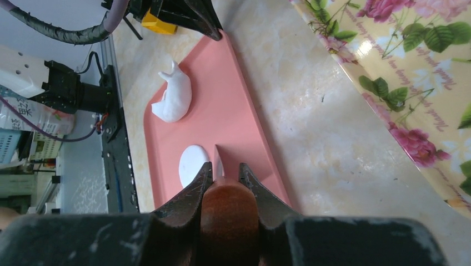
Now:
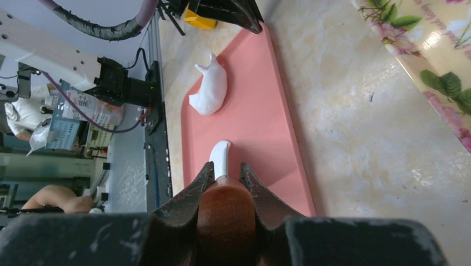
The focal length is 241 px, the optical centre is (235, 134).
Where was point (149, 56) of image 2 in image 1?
[103, 60]
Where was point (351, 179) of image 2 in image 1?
[310, 170]
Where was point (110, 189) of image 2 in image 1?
[62, 204]
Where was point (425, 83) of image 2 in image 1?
[363, 86]
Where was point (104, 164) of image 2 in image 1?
[53, 177]
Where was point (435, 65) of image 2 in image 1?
[369, 72]
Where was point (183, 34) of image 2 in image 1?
[140, 38]
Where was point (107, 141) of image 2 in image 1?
[55, 152]
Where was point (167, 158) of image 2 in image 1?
[129, 165]
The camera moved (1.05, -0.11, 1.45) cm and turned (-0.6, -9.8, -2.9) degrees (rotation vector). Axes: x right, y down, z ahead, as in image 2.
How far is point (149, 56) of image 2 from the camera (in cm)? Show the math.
Same point in image 1: (103, 60)
Lens distortion: small
With the camera's turn undone = (103, 60) rotated by (0.6, 9.8, 2.9) degrees = (156, 58)
Shift in x = 156 - 149 = 7 px, too small to triangulate
Estimated depth ≈ 69.6 cm
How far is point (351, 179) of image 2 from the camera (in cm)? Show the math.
Same point in image 1: (310, 170)
Lens distortion: small
With the camera's turn undone = (310, 170) rotated by (0.6, 9.8, 2.9) degrees = (356, 175)
Shift in x = 356 - 351 = 5 px, too small to triangulate
Estimated depth ≈ 18.0 cm
